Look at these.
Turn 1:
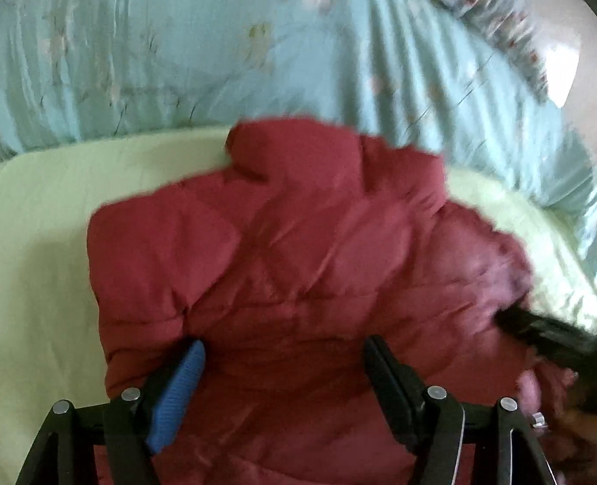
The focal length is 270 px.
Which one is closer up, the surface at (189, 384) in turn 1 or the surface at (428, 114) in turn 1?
The surface at (189, 384) in turn 1.

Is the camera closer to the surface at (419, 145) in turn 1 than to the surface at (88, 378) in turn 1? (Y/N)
N.

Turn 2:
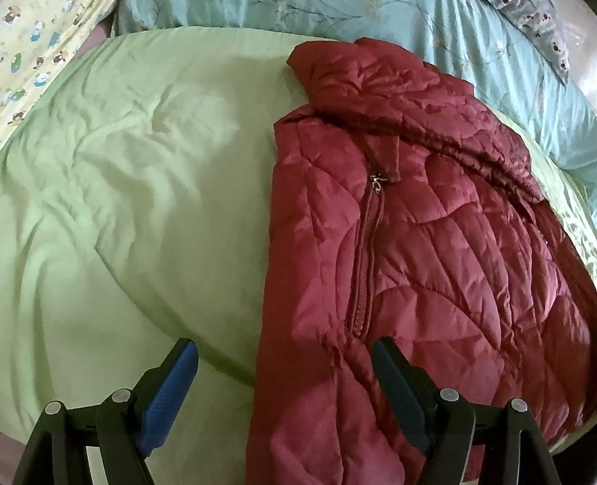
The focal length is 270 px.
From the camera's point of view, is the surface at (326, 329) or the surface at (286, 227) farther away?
The surface at (286, 227).

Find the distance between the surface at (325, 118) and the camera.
0.258 meters.

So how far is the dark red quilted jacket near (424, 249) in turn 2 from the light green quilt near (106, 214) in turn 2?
0.246 meters.

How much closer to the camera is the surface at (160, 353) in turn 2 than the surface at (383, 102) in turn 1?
0.147 meters.

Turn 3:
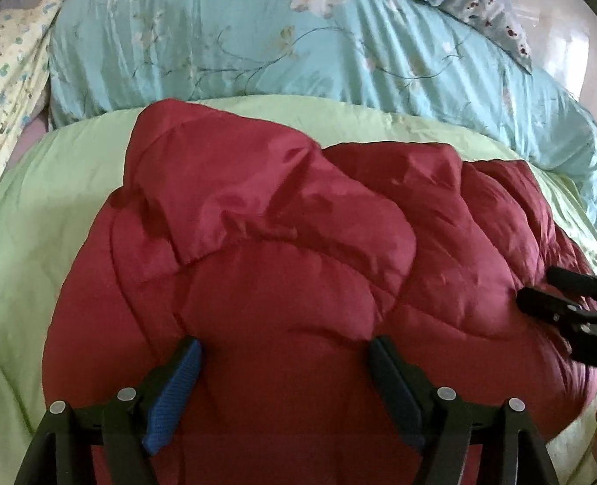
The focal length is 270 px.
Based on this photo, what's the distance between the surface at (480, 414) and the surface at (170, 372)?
0.100 meters.

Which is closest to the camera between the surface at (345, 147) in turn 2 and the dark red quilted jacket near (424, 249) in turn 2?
The dark red quilted jacket near (424, 249) in turn 2.

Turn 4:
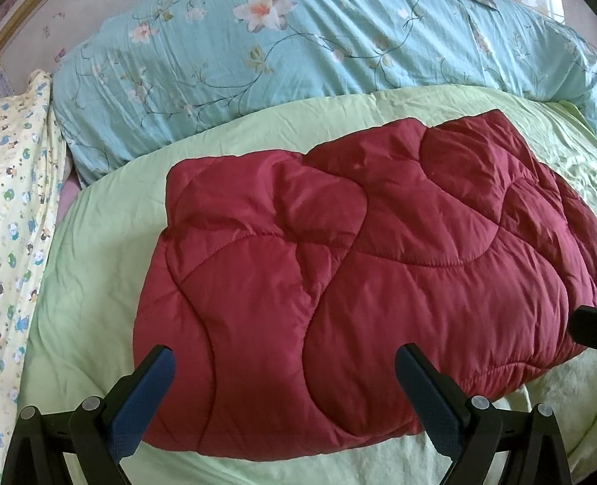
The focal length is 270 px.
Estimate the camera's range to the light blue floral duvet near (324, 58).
0.492 meters.

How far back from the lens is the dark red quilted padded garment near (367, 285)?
0.186 meters.

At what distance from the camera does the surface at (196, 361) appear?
0.189 meters.

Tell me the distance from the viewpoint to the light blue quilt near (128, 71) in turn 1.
0.263 meters.

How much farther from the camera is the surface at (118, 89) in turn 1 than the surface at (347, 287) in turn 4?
0.088 meters.

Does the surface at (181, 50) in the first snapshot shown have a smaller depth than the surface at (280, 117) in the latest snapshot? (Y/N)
Y.

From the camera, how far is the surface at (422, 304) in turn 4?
0.168 meters.

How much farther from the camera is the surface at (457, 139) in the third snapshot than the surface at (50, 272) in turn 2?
0.375 meters.

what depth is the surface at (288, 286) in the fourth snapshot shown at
0.203 meters.

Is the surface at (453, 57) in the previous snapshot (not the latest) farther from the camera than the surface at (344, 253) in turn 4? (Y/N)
Y.

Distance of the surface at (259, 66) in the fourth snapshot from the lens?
0.513 meters.

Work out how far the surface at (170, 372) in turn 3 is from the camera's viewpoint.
0.075 meters.

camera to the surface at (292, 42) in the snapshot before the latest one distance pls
0.447 meters.

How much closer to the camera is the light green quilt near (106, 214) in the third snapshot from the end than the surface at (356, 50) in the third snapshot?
0.264 meters.

